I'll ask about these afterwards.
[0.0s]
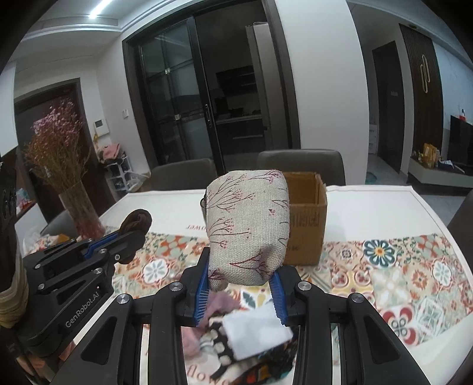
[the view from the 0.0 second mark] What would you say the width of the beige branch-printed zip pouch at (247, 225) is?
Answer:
~2.1 in
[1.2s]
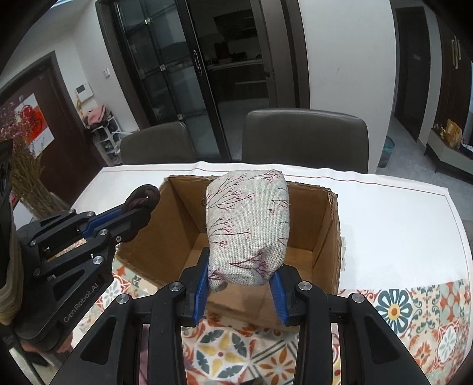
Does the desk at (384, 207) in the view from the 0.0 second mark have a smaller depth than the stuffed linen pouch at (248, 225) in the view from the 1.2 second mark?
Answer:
nope
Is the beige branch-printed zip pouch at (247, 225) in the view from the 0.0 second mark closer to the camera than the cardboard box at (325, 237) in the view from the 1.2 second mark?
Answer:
yep
